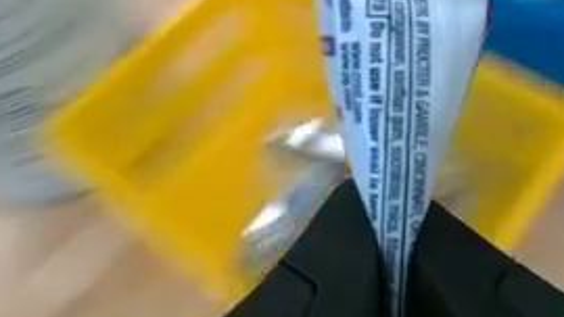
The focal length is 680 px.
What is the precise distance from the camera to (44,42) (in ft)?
0.759

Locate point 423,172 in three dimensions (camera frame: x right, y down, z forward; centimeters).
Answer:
(1.8, 0.2, 8.5)

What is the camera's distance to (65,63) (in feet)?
0.793

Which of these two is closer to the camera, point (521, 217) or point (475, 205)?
point (521, 217)

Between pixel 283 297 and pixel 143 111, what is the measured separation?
8.18 inches

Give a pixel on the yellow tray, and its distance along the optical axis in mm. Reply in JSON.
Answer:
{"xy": [145, 144], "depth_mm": 276}

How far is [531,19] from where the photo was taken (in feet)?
0.791

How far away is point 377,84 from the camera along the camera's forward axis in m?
0.084

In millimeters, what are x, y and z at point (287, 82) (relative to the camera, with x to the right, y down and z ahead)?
(3, -34, 300)

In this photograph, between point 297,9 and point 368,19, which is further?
point 297,9

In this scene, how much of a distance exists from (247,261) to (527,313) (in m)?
0.190

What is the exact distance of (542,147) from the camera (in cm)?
22.2

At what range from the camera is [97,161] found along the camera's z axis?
0.830ft

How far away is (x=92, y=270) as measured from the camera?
0.901ft

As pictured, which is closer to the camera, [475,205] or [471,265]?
[471,265]

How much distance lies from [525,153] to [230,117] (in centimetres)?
12.6

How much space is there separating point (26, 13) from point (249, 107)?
10.8 centimetres

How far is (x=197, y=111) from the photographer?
0.941 feet
